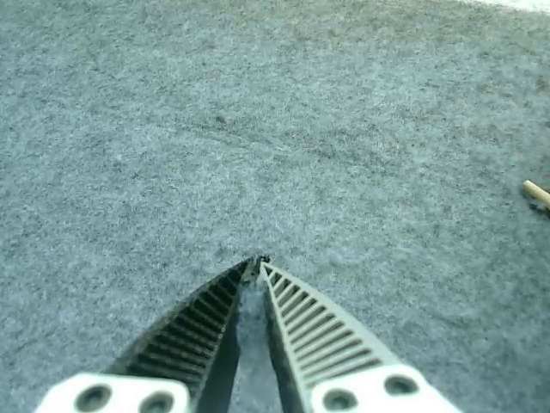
what is distance of the chopstick at (x=536, y=193) to the camera
No need to be exact.
=> 7 inches
Distance of the chopstick at (x=536, y=193) relative to pixel (x=68, y=333)? No need to be exact.
=> 9 inches
Estimate how far from the lens pixel (x=96, y=194) is. No need to be exact.
=> 8 inches
Which has the larger depth value, pixel (x=218, y=54) or pixel (x=168, y=341)?
=> pixel (x=218, y=54)
Distance from camera to pixel (x=68, y=333): does it exceed 10 inches? Yes or no?
=> no
Assess if pixel (x=513, y=15) is at a larger distance from the camera than pixel (x=295, y=272). Yes or no?
=> yes
Say the depth of pixel (x=139, y=86). No need to be exact.
=> 10 inches
